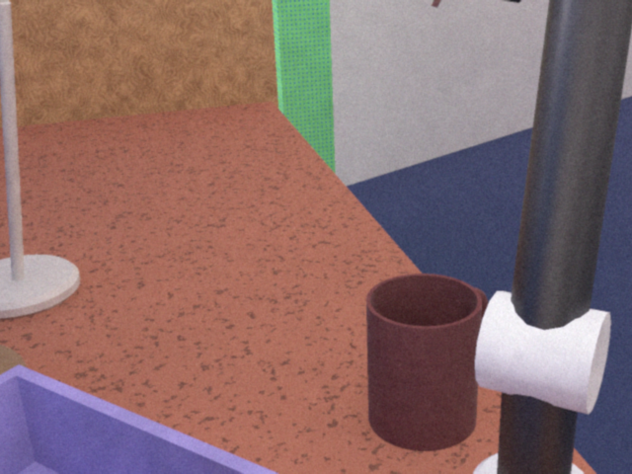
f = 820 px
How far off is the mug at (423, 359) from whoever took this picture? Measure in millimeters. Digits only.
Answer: 550
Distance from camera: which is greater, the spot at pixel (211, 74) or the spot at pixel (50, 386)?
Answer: spot at pixel (211, 74)
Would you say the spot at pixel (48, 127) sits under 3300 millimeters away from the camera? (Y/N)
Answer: Y
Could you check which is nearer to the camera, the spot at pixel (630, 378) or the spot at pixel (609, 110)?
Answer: spot at pixel (609, 110)
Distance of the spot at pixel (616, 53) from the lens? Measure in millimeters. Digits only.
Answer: 404
